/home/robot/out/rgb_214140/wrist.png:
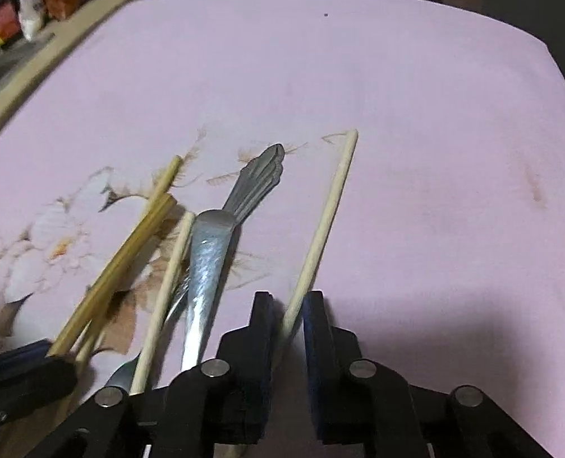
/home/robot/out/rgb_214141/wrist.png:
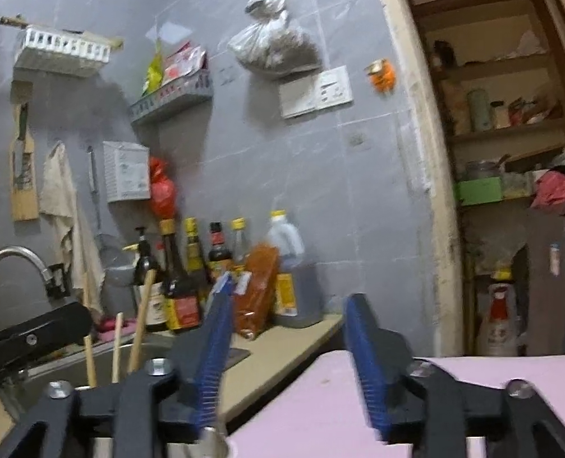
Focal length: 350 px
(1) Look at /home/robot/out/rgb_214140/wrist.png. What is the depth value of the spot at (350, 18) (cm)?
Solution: About 22.7 cm.
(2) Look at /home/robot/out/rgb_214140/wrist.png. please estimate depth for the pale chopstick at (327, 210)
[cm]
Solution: About 14.6 cm.
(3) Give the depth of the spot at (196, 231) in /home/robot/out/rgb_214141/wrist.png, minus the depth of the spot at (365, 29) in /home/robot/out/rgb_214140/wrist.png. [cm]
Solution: 69.2 cm.
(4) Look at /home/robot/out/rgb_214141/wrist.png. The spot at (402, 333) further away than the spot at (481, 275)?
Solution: Nope.
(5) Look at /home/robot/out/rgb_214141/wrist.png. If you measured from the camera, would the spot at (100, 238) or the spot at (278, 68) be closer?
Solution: The spot at (278, 68).
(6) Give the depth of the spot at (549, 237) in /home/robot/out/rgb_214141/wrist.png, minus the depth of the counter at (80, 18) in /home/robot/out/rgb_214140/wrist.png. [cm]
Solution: 50.3 cm.
